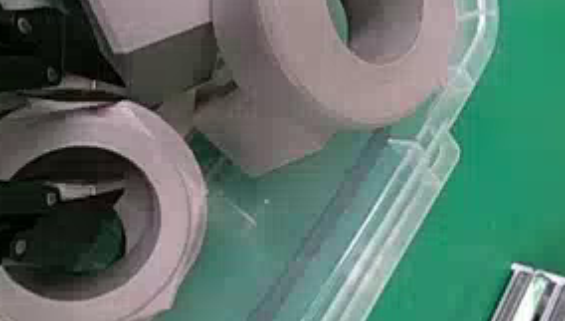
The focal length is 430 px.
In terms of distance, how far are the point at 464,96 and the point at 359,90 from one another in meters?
0.063

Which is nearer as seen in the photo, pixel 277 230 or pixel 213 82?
pixel 277 230

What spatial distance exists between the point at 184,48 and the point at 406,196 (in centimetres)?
11.1

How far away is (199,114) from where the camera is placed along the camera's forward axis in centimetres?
22.1

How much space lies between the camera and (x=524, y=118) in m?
0.448

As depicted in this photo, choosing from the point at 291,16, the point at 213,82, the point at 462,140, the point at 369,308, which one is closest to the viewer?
the point at 291,16

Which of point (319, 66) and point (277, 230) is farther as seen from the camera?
point (277, 230)

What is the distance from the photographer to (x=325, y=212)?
186 mm

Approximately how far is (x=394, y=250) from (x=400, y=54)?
0.080 metres

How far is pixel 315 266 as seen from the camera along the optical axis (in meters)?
0.168

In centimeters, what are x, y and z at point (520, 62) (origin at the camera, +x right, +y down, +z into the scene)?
(25.3, -10.4, 44.1)

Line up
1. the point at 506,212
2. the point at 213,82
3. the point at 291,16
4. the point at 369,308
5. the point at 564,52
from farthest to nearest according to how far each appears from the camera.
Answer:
the point at 564,52
the point at 506,212
the point at 213,82
the point at 369,308
the point at 291,16

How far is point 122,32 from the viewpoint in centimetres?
16.0

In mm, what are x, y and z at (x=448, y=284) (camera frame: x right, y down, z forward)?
(156, 115, 402)

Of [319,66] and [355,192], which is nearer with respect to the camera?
[319,66]

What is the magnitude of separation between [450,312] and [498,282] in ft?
0.239

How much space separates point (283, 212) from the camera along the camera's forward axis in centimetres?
20.9

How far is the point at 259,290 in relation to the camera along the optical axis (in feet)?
0.602

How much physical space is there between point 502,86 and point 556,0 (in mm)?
145

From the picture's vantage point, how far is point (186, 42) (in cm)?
17.6

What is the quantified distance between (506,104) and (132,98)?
388 millimetres

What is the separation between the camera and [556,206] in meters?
0.484

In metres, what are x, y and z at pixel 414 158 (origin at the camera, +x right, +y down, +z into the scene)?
(0.055, -0.001, 0.177)
